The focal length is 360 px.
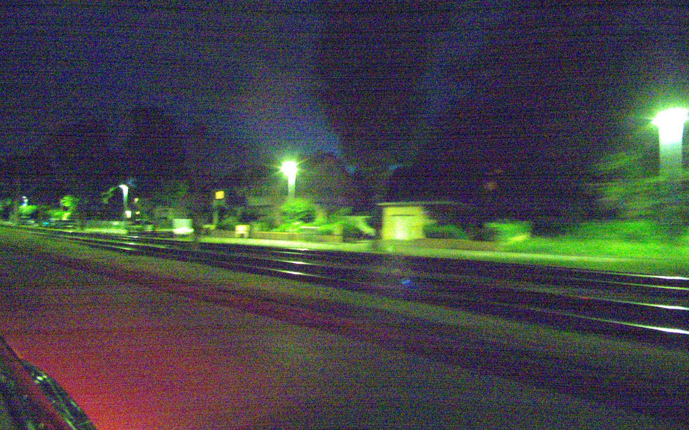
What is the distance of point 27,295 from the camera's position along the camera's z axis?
25.3ft

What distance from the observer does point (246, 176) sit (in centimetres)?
5006

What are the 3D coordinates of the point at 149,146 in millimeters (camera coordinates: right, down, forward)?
(-16080, -5511, 30262)

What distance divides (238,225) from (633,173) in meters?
37.1

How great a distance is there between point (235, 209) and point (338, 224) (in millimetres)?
22234

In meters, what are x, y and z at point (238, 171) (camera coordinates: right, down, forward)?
(-16.16, -6.61, 57.51)

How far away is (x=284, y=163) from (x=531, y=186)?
3062cm

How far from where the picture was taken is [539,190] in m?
28.9

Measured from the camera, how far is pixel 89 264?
1206 cm

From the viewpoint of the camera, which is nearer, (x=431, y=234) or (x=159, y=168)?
(x=431, y=234)

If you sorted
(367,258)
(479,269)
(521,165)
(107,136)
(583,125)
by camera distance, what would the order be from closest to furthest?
(479,269) → (367,258) → (583,125) → (521,165) → (107,136)

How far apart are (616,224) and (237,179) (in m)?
45.0

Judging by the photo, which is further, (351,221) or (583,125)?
(351,221)

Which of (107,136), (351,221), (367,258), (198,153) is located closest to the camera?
(367,258)

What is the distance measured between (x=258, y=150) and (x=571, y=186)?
76.5 ft

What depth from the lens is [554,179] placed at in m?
28.6

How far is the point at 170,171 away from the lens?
31.4m

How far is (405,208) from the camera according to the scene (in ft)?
97.5

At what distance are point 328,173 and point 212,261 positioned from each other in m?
30.6

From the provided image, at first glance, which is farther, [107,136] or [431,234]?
[107,136]

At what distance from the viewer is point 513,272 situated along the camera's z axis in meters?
10.7

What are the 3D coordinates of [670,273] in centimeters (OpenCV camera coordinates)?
(884, 155, 957)

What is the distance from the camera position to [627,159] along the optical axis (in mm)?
21224
